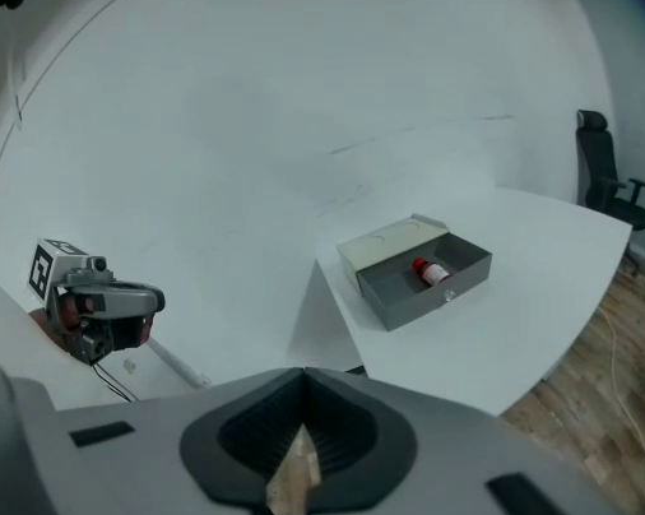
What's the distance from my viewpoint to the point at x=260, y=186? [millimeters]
548 millimeters.
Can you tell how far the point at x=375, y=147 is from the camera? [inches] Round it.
22 inches.
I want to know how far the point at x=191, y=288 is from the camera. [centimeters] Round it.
61 centimeters.
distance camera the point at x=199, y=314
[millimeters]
648 millimeters.
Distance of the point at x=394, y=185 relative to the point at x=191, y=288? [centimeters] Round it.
80 centimeters.
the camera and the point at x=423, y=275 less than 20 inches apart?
Yes.
